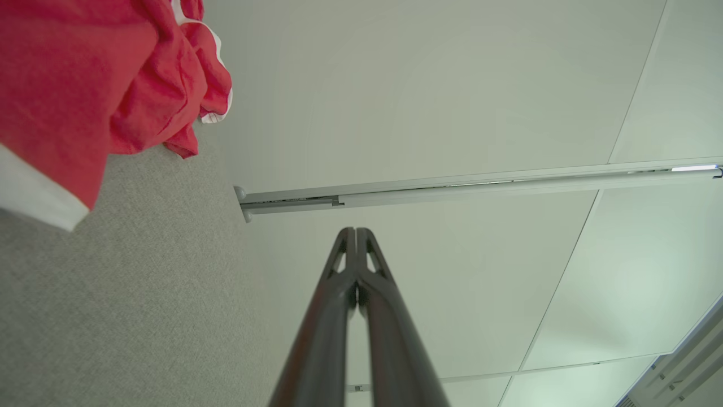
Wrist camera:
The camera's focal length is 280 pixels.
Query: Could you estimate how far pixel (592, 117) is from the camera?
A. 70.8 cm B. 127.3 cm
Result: A
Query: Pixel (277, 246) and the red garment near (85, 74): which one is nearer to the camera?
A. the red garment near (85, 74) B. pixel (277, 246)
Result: A
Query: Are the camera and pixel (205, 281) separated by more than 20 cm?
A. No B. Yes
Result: B
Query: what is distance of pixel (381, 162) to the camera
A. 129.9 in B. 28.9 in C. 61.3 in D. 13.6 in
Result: B
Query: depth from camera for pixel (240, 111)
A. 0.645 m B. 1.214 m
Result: A
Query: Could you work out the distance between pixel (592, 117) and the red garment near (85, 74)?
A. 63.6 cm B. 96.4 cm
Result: B
